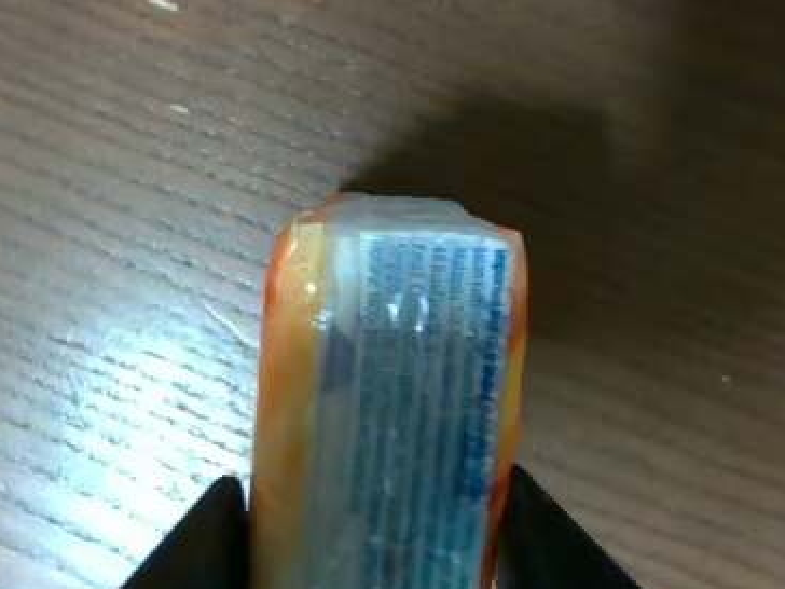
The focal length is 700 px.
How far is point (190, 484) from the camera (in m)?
0.132
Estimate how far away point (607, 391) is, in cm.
12.4
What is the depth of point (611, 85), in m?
0.116
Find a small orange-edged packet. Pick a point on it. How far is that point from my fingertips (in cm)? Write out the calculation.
Where the fingertips would meet: at (352, 532), depth ≈ 9.5 cm
Small orange-edged packet: at (395, 290), depth ≈ 7.2 cm
Ahead = object depth - fingertip depth = 7.2 - 9.5 = -2.3 cm
Right of the fingertips ≈ 0.4 cm
Down from the fingertips ≈ -3.3 cm
Distance = √(ahead² + right² + down²) = √((-2.3)² + 0.4² + (-3.3)²) = 4.0 cm
